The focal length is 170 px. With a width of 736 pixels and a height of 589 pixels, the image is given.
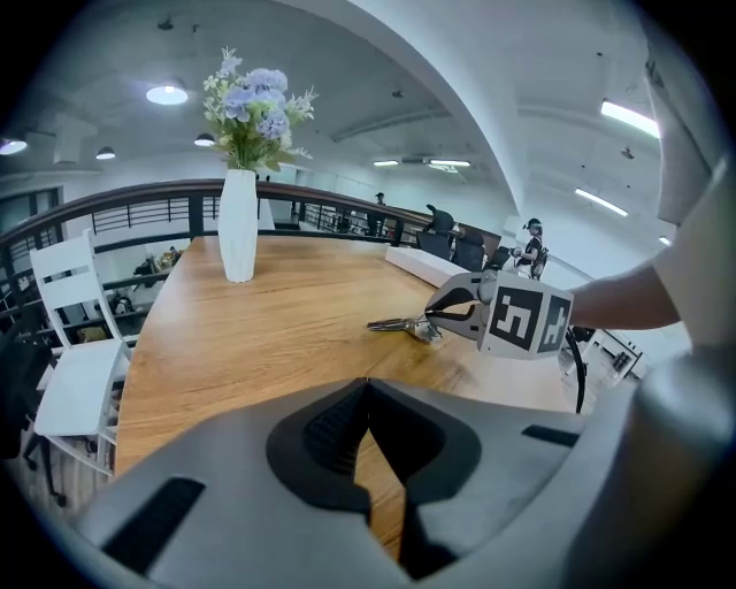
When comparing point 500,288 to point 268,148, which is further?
point 268,148

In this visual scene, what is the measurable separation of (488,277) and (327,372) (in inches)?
8.94

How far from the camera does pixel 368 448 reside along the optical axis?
0.128 metres

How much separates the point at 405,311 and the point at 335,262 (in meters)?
0.279

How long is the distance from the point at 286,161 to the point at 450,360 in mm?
452

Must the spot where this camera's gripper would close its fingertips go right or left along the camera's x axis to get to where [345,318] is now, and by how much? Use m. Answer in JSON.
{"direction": "left", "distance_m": 0.042}

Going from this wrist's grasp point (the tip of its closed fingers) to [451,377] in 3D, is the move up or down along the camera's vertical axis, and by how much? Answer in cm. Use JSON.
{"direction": "down", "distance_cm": 7.0}

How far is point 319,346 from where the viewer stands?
22.1 cm

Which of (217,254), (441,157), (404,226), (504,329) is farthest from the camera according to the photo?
(441,157)

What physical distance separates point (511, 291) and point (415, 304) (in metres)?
0.259

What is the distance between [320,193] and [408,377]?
2.998 ft

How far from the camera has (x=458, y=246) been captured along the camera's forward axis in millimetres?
1813

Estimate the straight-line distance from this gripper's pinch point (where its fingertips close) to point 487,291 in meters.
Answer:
0.165

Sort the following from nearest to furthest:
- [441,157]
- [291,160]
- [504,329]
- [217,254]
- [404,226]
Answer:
[504,329] < [291,160] < [217,254] < [404,226] < [441,157]

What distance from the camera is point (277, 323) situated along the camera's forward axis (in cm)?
23.8

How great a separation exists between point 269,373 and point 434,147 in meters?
5.379

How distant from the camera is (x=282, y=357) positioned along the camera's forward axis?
19.0 cm

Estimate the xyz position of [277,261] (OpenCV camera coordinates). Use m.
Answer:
(-0.239, -0.084, 0.440)

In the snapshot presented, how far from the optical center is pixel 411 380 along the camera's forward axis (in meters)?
0.205

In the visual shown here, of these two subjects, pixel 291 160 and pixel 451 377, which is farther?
pixel 291 160

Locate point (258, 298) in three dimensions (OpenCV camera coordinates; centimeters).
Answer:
(-18.9, 1.1, 27.6)

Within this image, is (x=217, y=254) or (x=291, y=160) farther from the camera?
(x=217, y=254)

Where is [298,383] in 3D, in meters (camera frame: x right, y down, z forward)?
(-0.072, 0.097, 0.166)

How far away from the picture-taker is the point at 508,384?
22.0 cm

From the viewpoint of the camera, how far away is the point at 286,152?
24.6 cm

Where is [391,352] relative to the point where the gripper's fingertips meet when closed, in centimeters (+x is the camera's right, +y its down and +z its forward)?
(3.0, 3.5, 13.5)

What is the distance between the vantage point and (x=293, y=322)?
0.817 ft
